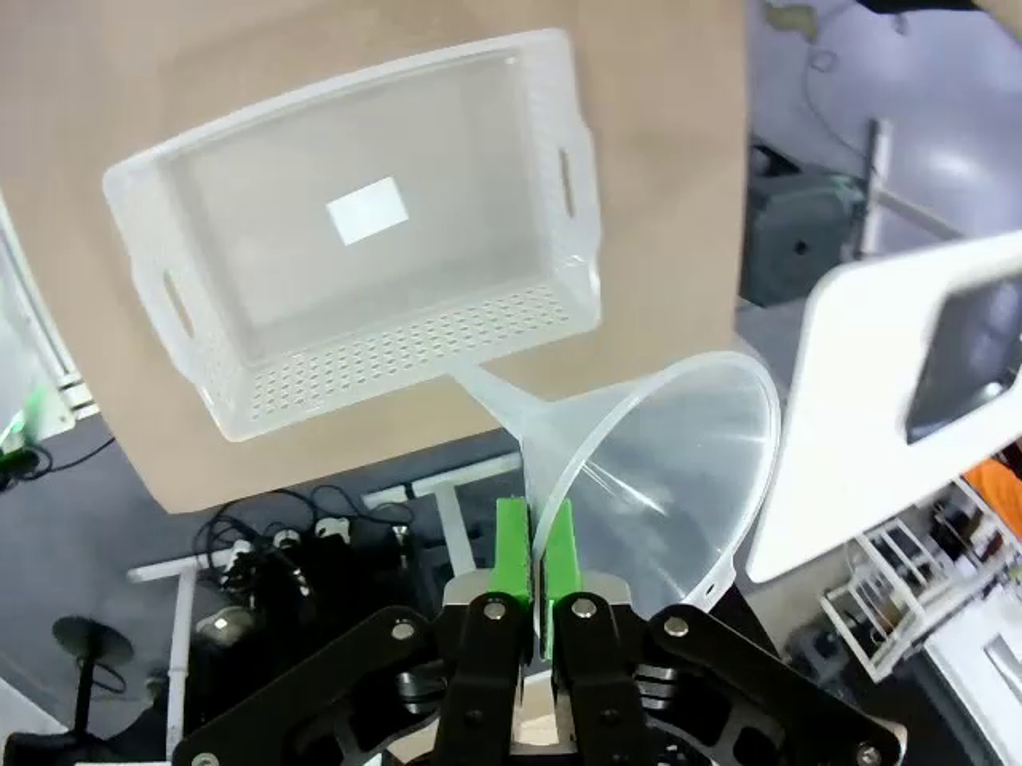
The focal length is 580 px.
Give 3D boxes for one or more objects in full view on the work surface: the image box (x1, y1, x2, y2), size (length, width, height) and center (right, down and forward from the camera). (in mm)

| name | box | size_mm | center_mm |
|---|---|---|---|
| white plastic basket | [104, 30, 600, 440] | [300, 210, 70] | [-98, -103, 372] |

